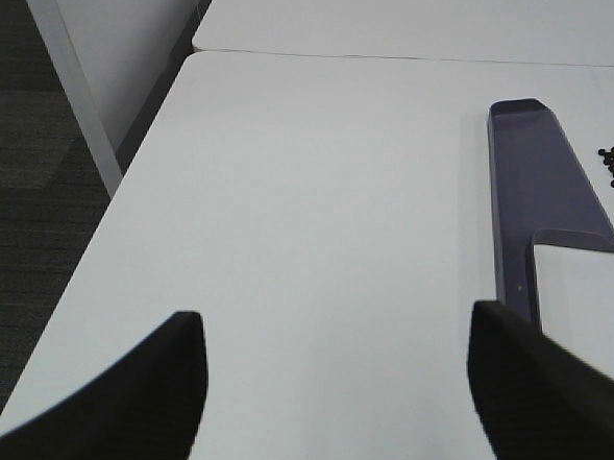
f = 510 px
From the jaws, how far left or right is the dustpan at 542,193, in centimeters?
20.5 cm to the right

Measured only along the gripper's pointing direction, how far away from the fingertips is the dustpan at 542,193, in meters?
0.358 m

